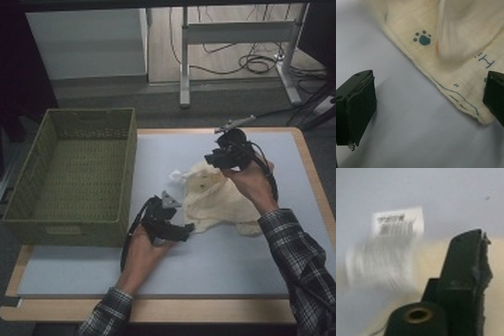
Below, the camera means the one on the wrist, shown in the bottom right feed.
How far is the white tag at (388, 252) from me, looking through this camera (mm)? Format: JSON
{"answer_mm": 242}

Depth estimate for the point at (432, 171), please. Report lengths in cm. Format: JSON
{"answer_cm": 26.7}

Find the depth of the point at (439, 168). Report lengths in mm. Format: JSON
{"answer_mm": 267}

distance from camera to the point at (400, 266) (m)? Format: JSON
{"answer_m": 0.236}

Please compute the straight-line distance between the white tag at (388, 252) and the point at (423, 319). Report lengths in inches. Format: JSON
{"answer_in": 6.8}

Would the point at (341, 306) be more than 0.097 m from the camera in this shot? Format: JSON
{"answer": true}

